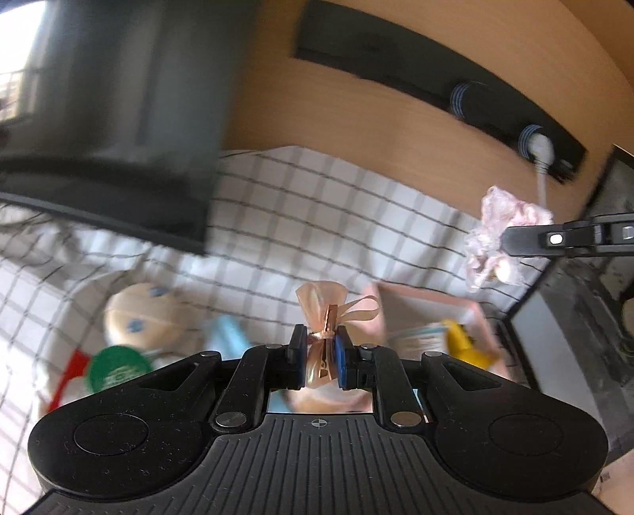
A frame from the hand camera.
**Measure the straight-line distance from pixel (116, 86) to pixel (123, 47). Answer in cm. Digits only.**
3.8

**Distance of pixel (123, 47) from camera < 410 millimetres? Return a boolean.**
true

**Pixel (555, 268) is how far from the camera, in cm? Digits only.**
37.7

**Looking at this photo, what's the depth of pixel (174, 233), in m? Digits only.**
0.279

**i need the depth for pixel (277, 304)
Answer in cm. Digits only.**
39.1

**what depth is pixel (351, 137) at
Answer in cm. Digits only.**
34.7

